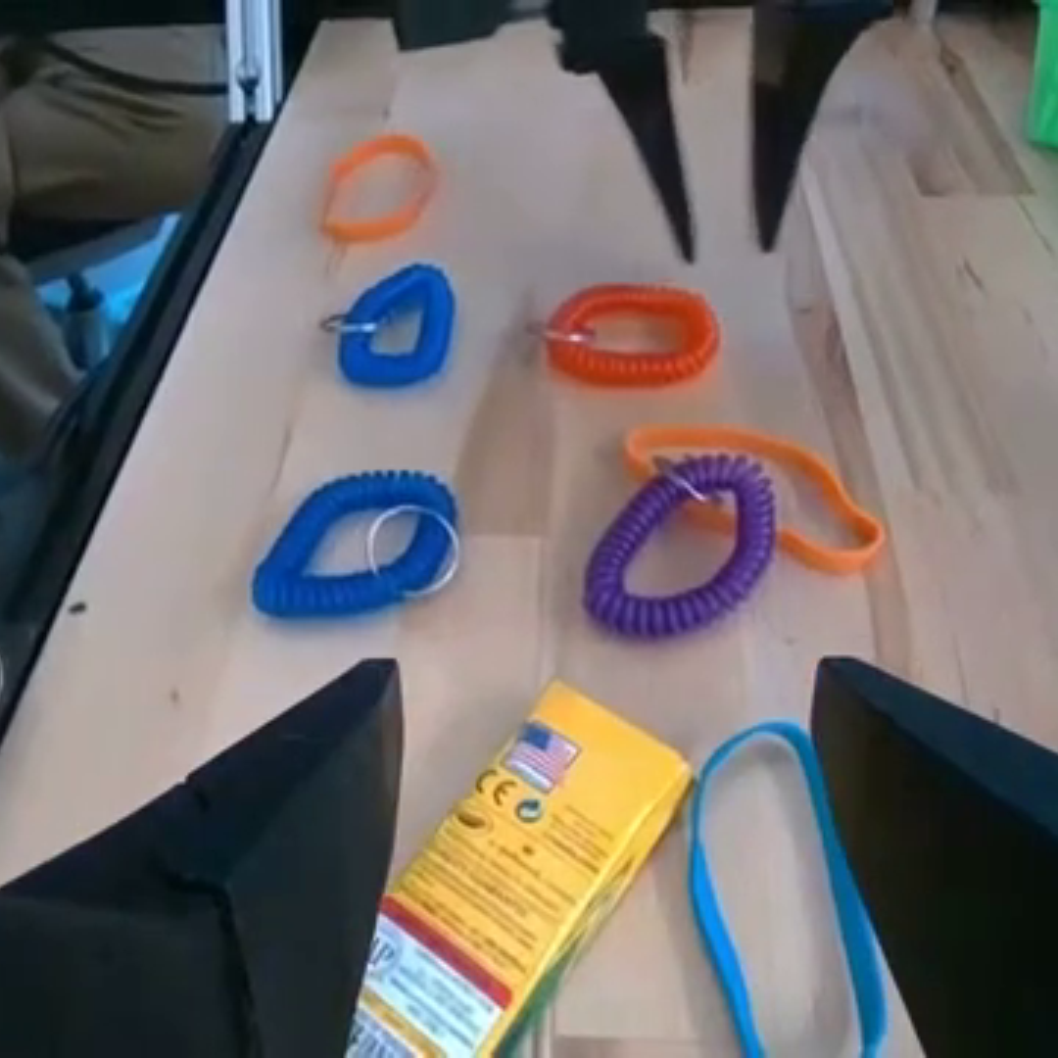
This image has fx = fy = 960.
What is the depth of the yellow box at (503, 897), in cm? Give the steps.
Actual size ≈ 3.6 cm
Opposite edges: (427, 841), (574, 949)
Size in pixels = √((574 - 427)² + (949 - 841)²) = 182 px
Distance = focal length × actual size / size in pixels = 960 × 3.6 / 182 = 19.0 cm
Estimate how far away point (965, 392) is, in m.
0.297
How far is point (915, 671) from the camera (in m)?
0.234
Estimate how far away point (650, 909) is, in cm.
20.0
